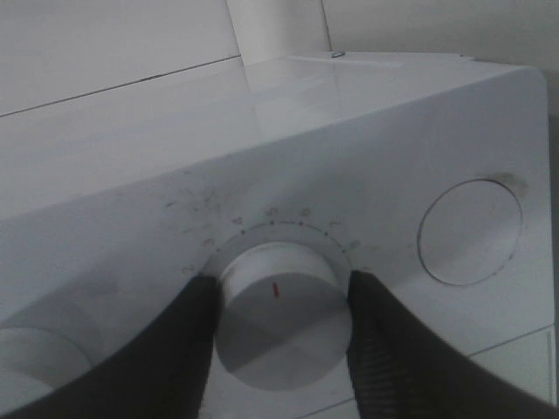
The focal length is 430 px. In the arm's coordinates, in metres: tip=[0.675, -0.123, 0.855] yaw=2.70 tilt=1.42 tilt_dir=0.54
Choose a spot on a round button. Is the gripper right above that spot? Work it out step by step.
Round button: pixel (470, 231)
Going straight down, the gripper lands at: (279, 305)
Error right in the image ≈ -0.006 m, after correcting for the viewing angle (in raw pixels, the point is right of the landing spot)
Error up in the image ≈ -0.007 m, after correcting for the viewing angle (in raw pixels, the point is above the landing spot)
Image right, in the arm's axes = (cos(yaw), sin(yaw)) = (cos(2.70), sin(2.70)) = (-0.904, 0.427)
Image up, in the arm's axes = (-sin(yaw), cos(yaw)) = (-0.427, -0.904)
Move = error right × image right + error up × image up = -0.006 × (-0.904, 0.427) + (-0.007) × (-0.427, -0.904) = (0.008, 0.004) m
Goal = tip + move = (0.675, -0.123) + (0.008, 0.004) = (0.683, -0.119) m
Length of the move = √(0.008² + 0.004²) = 0.009 m
Lined up (within 0.02 m)? 0.009 < 0.02, so yes
